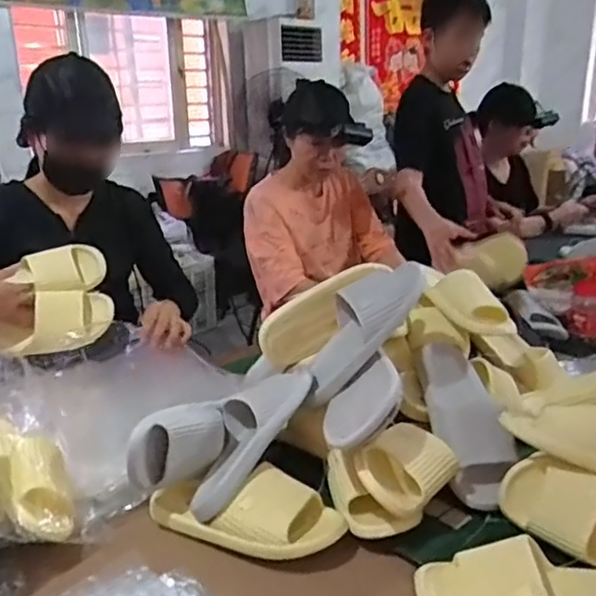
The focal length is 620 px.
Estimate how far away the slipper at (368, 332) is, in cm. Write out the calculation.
Edges: (421, 271), (306, 401)
Actual size parallel to the image plane ≈ 26.1 cm
Apparent size = √((421 − 306)² + (401 − 271)²) = 174 px
Depth = focal length × actual size / apparent size = 620 × 26.1 / 174 = 93.0 cm
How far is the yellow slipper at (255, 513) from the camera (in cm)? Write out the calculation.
Edges: (177, 483), (341, 538)
Actual size parallel to the image plane ≈ 22.0 cm
Apparent size = √((341 − 177)² + (538 − 483)²) = 173 px
Depth = focal length × actual size / apparent size = 620 × 22.0 / 173 = 78.8 cm
